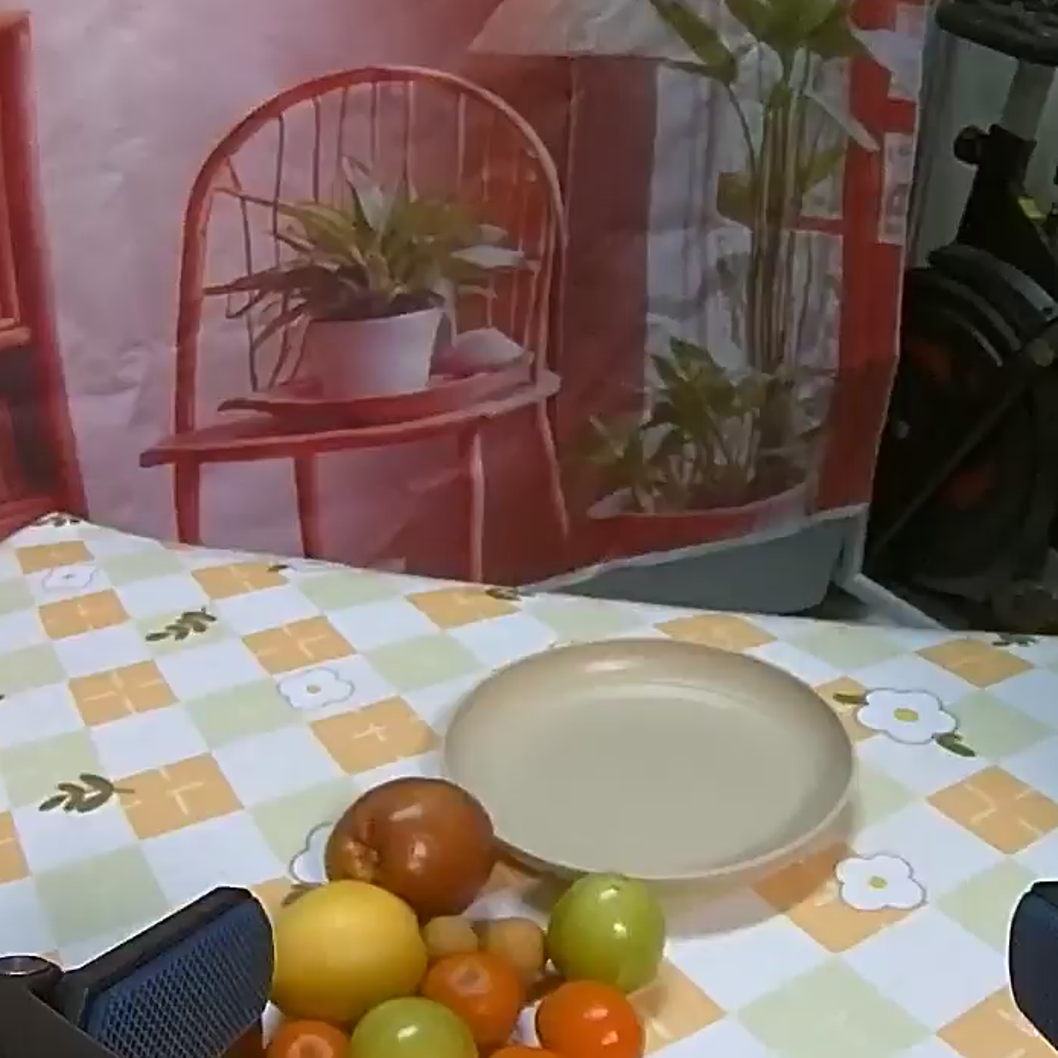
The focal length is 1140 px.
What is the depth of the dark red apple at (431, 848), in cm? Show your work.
Actual span ~ 6.2 cm
Edges: (346, 810), (489, 875)
Span in the image = sqrt((489 - 346)**2 + (875 - 810)**2) = 157 px
Depth = focal length * actual span / span in the image = 1140 * 6.2 / 157 = 45.0 cm
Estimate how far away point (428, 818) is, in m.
0.438
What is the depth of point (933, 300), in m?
1.481
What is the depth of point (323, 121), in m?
0.960
